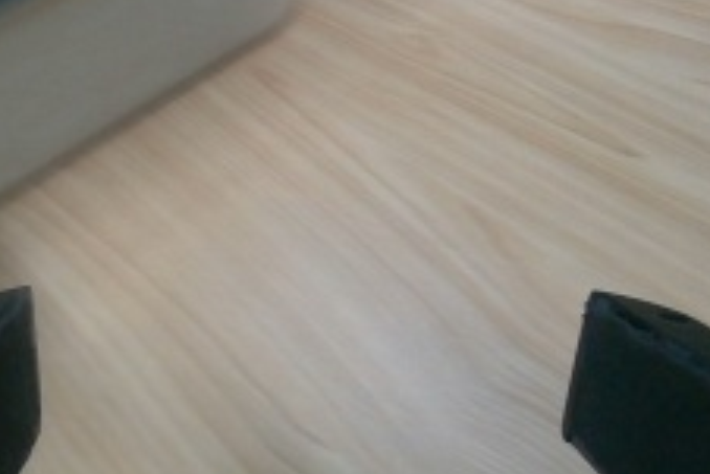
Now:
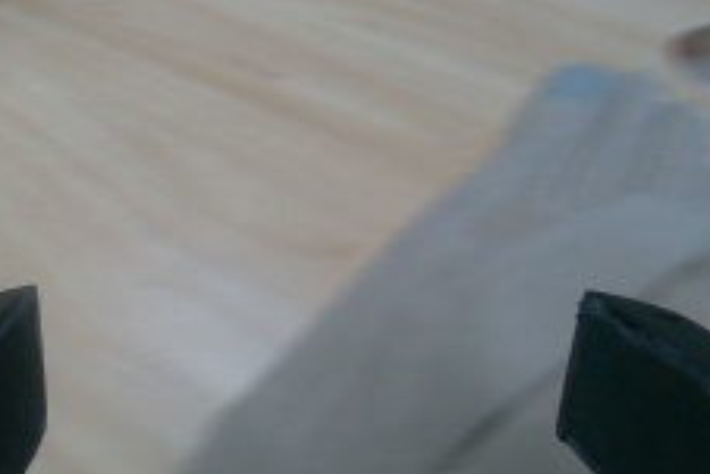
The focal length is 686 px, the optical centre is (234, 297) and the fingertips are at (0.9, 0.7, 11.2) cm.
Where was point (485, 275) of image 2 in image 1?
out of view
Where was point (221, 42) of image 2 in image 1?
[562, 102]
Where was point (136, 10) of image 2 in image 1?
[456, 52]
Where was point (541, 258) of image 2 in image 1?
out of view
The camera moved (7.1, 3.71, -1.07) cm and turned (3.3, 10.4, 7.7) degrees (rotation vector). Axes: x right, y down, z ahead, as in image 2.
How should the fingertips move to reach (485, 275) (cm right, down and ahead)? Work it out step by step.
Match in image 1: out of view, so can't triangulate
Depth ~ 19.2 cm
Right of the camera = (x - centre x) * depth / focal length = (485 - 234) * 19.2 / 686 = 7.0 cm
Down from the camera = (y - centre y) * depth / focal length = (275 - 297) * 19.2 / 686 = -0.6 cm
From the fingertips = (right, down, depth) - fingertips = (7.0, -0.6, 19.2) - (0.9, 0.7, 11.2) = (6.1, -1.3, 8.0) cm
Between the fingers? no
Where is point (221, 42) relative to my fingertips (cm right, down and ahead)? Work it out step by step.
Match in image 1: (562, 102)
Lens distortion: small
Corrected for the turn = (562, 102) rotated by (-3.3, -10.4, -7.7) degrees = (393, 124)
Disparity in x = 393 - 221 = 172 px
Pixels from centre = 393 - 234 = 159 px
Depth = (focal length * move right - pixels from centre * move ahead) / disparity = (686 * 7.1 - 159 * (-1.07)) / 172 = (4870.6 - (-170.13)) / 172 = 5040.73 / 172 = 29.3 cm
Right of the camera = (x - centre x) * depth / focal length = (221 - 234) * 29.3 / 686 = -0.6 cm
Down from the camera = (y - centre y) * depth / focal length = (42 - 297) * 29.3 / 686 = -10.9 cm
From the fingertips = (right, down, depth) - fingertips = (-0.6, -10.9, 29.3) - (0.9, 0.7, 11.2) = (-1.5, -11.6, 18.1) cm
Between the fingers? no
